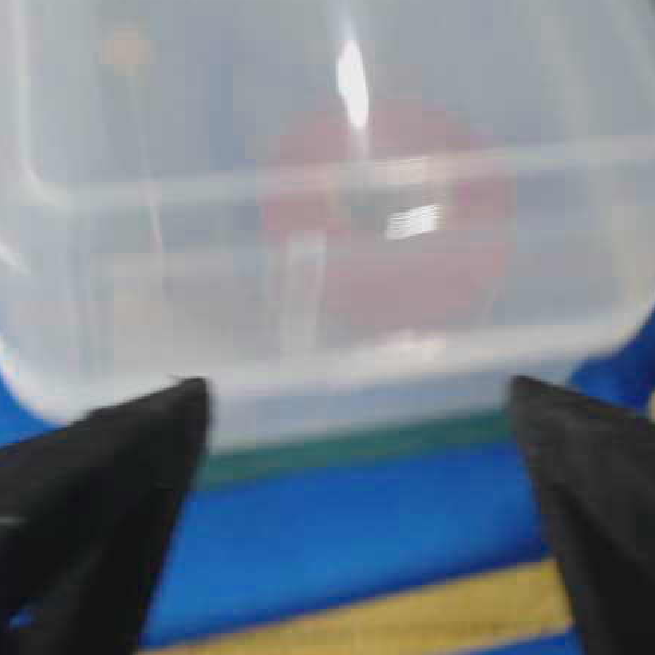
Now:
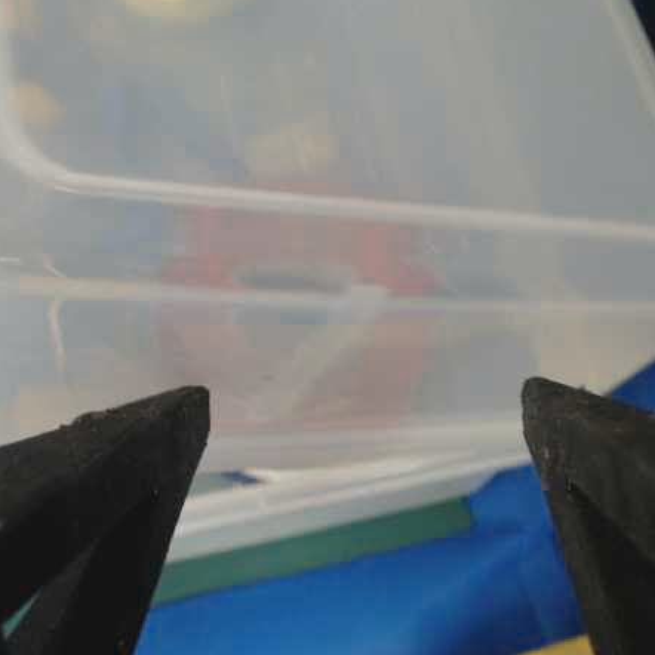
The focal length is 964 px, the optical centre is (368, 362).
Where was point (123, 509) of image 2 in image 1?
on the gripper
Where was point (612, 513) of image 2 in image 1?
on the gripper
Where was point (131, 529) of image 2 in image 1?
on the gripper
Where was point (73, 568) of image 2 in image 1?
on the gripper
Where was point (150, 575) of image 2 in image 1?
on the gripper
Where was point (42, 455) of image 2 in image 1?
on the gripper
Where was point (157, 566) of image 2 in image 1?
on the gripper
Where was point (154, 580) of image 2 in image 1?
on the gripper
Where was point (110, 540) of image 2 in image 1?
on the gripper
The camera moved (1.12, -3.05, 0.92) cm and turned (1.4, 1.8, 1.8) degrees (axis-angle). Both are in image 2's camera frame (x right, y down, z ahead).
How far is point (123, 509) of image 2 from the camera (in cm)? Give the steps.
Match in image 1: it moves with the camera, so can't triangulate
Depth by eye ≈ 12.2 cm
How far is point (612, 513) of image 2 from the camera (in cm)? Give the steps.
Match in image 1: it moves with the camera, so can't triangulate
Depth by eye ≈ 11.3 cm
